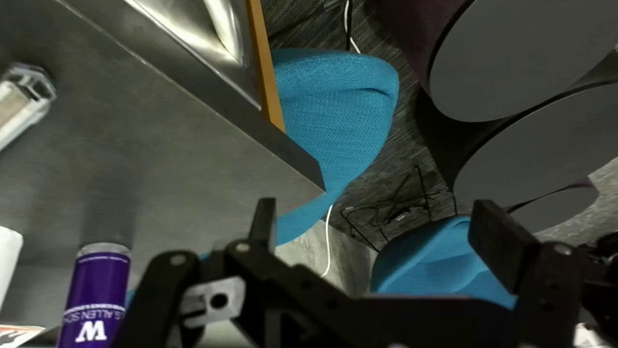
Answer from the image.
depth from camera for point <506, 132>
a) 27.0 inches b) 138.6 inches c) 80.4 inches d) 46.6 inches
d

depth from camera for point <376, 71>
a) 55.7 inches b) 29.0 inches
b

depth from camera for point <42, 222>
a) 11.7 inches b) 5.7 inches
a

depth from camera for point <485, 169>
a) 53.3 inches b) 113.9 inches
a

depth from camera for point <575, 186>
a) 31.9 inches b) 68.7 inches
b

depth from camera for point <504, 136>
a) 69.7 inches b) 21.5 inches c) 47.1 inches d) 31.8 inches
c

